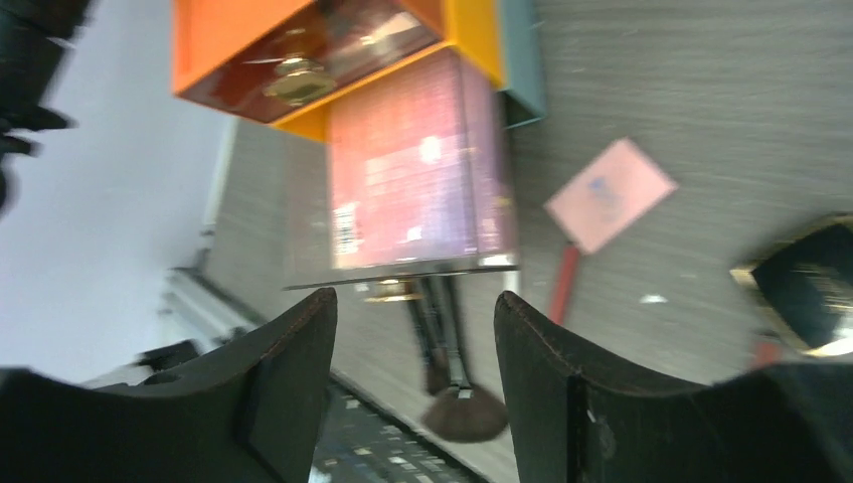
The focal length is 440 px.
Q: With the camera turned upside down around its lens axis, which side of the pink square would the black gold-rimmed compact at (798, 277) be on, right or left?
A: Left.
Q: Would a line sliding down from the top of the photo reach the pink square before the black gold-rimmed compact?
A: Yes.
Q: Which half of the photo could be discarded by mistake without losing the black gold-rimmed compact, left or right?
A: Left.
Q: Trimming the image upward from its lower edge, which of the black gold-rimmed compact or the pink square is the first to be trimmed off?
A: The black gold-rimmed compact.
Q: Which edge of the image, right or left, is the pink square closer to than the gripper is?
A: Right.
